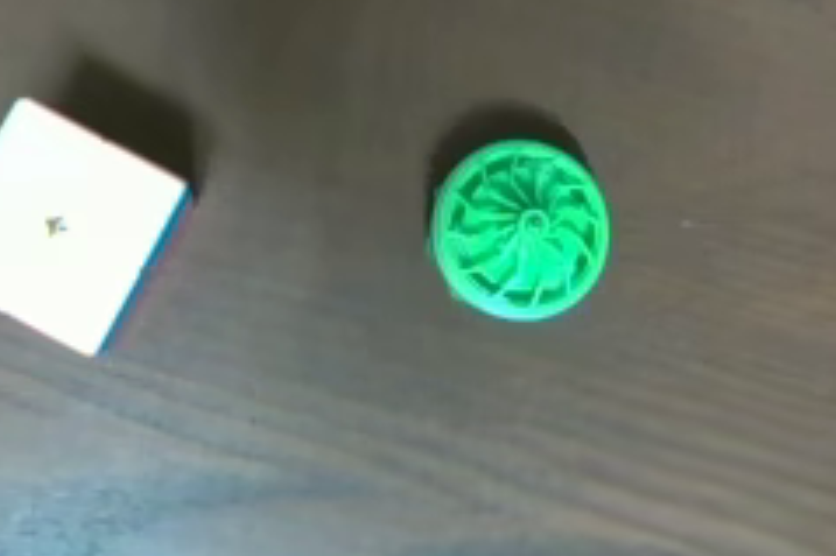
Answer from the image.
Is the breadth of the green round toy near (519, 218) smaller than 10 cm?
yep

